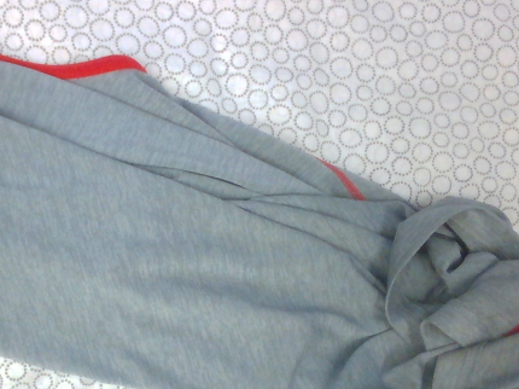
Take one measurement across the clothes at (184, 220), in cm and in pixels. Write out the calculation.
Real size ≈ 19.9 cm
Edge pixels: (117, 383), (226, 119)
Size in pixels = √((226 − 117)² + (383 − 119)²) = 286 px
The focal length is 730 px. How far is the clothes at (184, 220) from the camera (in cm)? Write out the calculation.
Depth = focal length × real size / size in pixels = 730 × 19.9 / 286 = 50.8 cm
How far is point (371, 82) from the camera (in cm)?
53.3
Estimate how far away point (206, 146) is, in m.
0.505
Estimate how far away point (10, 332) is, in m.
0.494
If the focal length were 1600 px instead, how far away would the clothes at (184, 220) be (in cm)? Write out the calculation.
Depth = focal length × real size / size in pixels = 1600 × 19.9 / 286 = 111.3 cm
